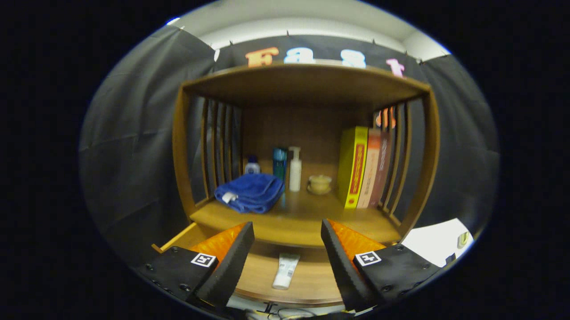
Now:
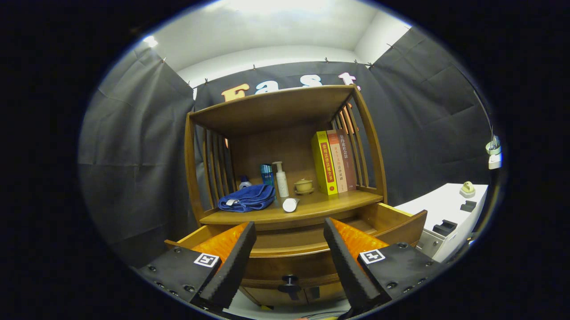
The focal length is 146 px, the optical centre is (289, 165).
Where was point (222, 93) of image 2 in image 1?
[247, 56]
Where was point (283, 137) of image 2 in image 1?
[308, 117]
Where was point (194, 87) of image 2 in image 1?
[216, 48]
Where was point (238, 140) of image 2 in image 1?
[254, 111]
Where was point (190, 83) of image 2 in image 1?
[212, 45]
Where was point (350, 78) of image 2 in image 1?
[399, 67]
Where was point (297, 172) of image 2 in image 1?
[316, 164]
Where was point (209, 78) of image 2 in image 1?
[235, 40]
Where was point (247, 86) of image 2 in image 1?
[277, 50]
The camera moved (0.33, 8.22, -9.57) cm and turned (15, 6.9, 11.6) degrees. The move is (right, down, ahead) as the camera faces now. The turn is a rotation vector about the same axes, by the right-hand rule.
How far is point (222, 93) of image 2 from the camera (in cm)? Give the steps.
Match in image 1: (247, 56)
Lens distortion: too large to triangulate
Estimated depth ≈ 110.3 cm
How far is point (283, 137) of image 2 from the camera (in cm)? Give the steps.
Match in image 1: (308, 117)
Lens distortion: too large to triangulate
Estimated depth ≈ 70.2 cm
